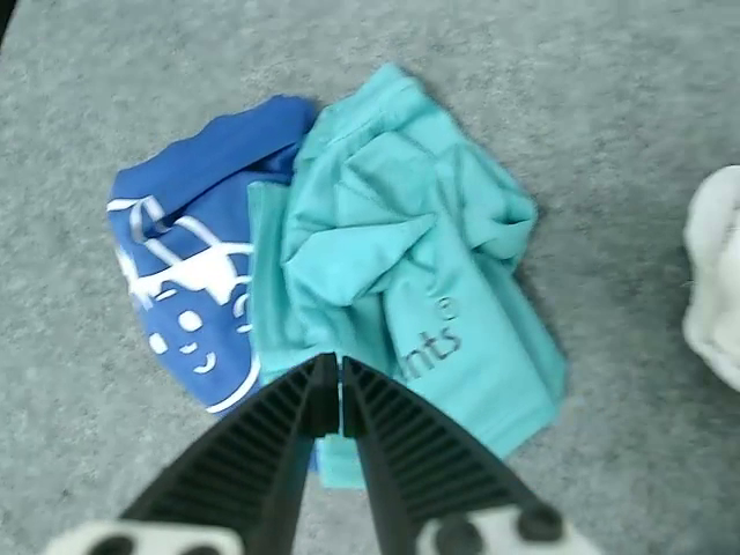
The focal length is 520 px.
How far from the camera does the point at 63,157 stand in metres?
0.36

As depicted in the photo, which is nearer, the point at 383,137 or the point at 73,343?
the point at 383,137

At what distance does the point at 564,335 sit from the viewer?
0.933 feet

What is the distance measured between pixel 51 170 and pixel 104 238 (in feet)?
0.22

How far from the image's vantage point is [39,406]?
1.117ft

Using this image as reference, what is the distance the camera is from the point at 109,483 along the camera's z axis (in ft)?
1.07

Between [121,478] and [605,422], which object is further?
[121,478]

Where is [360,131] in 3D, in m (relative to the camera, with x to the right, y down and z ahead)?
(-0.004, -0.079, 0.279)

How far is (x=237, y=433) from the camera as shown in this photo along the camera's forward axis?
0.324 feet

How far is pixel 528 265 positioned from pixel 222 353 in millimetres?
176

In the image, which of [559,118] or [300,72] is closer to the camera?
[559,118]

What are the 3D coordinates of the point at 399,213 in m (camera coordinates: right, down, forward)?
(0.017, -0.035, 0.277)

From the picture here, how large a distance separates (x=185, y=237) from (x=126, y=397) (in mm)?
130

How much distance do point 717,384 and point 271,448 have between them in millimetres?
262

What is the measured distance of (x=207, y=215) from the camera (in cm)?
27.1

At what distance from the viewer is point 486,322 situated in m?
0.26

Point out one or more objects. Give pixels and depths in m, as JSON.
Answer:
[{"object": "teal shirt", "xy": [406, 278], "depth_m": 0.261}, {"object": "blue printed shirt", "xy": [186, 266], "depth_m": 0.265}]

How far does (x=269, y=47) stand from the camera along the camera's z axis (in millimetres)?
339
